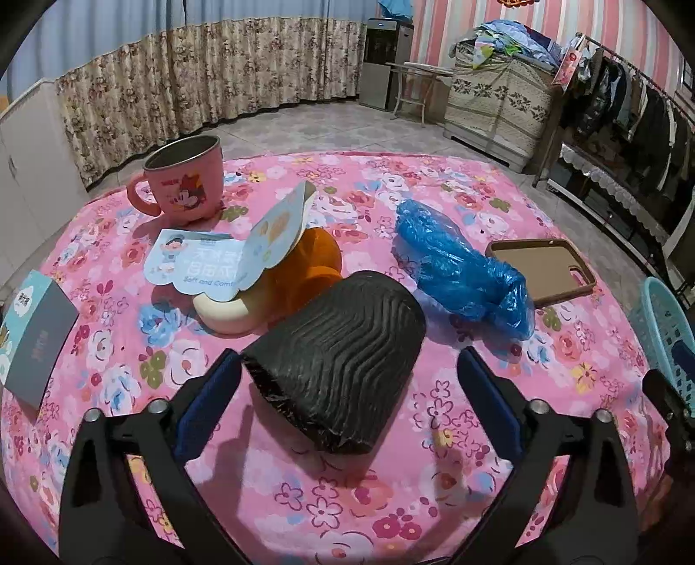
Out of the crumpled blue plastic bag near column 460, row 278 and the brown phone case near column 542, row 271, which is closer in?
The crumpled blue plastic bag.
Work out how far the surface at column 335, row 110 is from the camera's viewpoint. Measure in centimetres.
Around 213.6 centimeters.
Estimate how far from the lens the counter near column 347, row 499 is. Measure in centimetres.
Around 9.8 centimeters.
Roughly how much farther back than the crumpled black cup sleeve near column 334, row 365 is the blue-and-white paper card near column 230, row 257, in centimetres?
Around 8.3 centimeters.
I need to know which is nearer the camera, the surface at column 524, row 137 or the surface at column 159, row 330.
The surface at column 159, row 330.
Estimate the camera's range to the orange ball near column 316, row 257. Measure in centimetres.
Around 16.0 centimeters.
What's the distance to the pink mug near column 182, row 178 from the camera position, in centimetres?
Around 18.1 centimeters.
